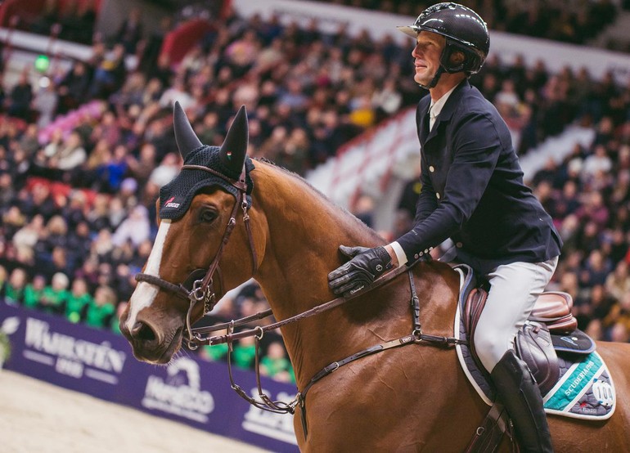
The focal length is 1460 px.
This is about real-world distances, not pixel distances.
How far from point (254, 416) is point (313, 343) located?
10.8 meters

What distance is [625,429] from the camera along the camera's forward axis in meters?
7.50

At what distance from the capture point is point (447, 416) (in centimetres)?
691

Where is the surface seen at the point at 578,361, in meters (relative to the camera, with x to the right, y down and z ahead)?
(1.37, 0.70, 7.58)

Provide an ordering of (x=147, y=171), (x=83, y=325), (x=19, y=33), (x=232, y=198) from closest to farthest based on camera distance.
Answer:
(x=232, y=198) < (x=83, y=325) < (x=147, y=171) < (x=19, y=33)

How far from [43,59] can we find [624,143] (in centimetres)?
1960

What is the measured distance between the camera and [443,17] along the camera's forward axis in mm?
7391

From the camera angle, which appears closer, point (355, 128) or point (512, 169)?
point (512, 169)

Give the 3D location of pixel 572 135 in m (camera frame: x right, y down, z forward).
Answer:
(5.22, -1.85, 29.56)

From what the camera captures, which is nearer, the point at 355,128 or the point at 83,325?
the point at 83,325

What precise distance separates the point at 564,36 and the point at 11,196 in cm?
1318

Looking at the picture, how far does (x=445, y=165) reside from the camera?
24.5 ft

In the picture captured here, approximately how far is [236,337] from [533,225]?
1616 millimetres

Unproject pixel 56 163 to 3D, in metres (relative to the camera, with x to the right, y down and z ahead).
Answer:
(-5.80, -1.42, 32.75)

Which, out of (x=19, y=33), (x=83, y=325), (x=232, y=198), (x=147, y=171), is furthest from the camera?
(x=19, y=33)

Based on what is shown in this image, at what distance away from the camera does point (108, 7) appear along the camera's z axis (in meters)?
46.2

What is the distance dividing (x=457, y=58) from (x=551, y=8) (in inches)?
1143

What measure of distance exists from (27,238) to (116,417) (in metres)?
9.82

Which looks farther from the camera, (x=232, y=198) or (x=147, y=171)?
(x=147, y=171)

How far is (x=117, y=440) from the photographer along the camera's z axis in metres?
16.1

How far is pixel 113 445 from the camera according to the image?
51.1 ft

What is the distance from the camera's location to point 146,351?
20.9ft

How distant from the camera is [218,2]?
45.3m
